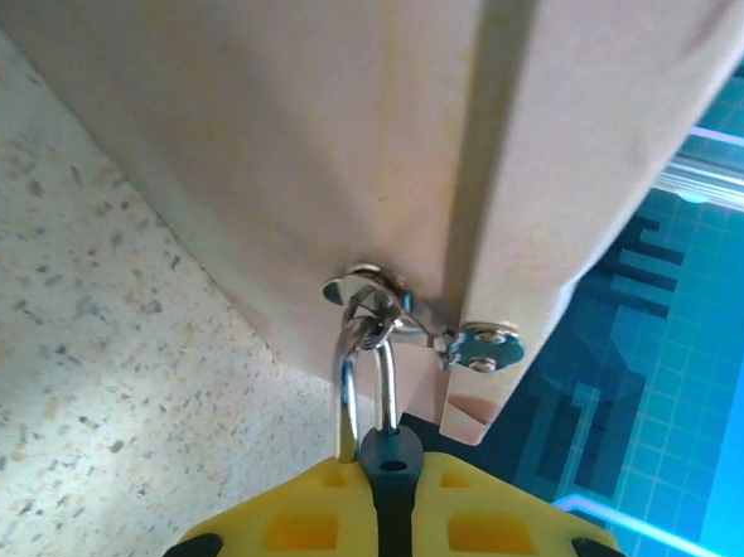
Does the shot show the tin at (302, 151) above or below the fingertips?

Above

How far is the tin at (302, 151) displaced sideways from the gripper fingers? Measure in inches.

Left 0.5 in

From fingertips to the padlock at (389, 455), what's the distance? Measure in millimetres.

14 mm

